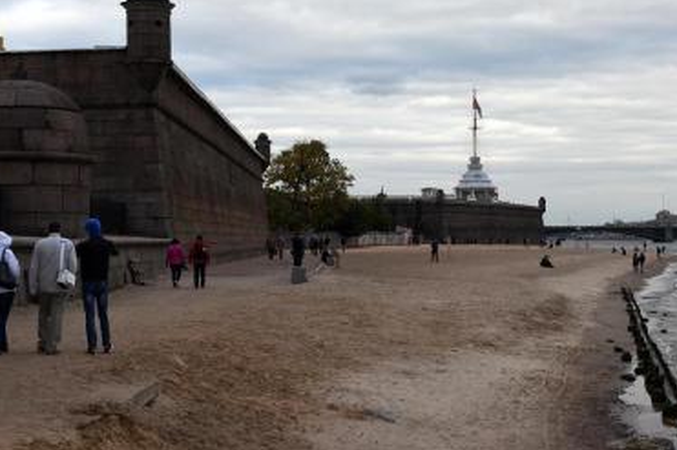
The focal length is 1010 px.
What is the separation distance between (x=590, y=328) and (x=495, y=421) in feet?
51.1

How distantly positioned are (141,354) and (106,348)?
433 millimetres

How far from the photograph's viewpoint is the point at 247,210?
56558mm

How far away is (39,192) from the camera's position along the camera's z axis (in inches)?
876

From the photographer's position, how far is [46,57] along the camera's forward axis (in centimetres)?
3293

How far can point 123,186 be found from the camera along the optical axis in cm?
3206

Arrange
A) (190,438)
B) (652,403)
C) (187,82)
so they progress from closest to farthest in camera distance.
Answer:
(190,438) < (652,403) < (187,82)

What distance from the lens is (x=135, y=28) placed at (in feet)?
105

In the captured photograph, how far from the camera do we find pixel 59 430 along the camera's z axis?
854cm

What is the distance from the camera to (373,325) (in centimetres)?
2124

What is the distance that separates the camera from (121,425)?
30.3 ft

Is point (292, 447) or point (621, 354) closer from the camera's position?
point (292, 447)

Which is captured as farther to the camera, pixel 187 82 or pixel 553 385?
pixel 187 82

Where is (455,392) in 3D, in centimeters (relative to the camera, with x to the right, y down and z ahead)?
(179, 257, 1545)

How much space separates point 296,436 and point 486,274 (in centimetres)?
4161

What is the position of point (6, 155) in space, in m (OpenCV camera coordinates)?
(-7.08, -1.50, 22.08)

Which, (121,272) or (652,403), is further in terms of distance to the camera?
(121,272)

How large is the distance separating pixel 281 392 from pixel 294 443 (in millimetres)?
2331

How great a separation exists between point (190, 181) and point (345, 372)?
22483mm

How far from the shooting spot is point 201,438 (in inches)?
400

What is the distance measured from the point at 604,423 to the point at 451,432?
9.99ft

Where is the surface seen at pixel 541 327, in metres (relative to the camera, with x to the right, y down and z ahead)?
(5.41, 2.74, 26.74)

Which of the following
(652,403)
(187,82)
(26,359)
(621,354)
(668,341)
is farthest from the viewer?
(187,82)
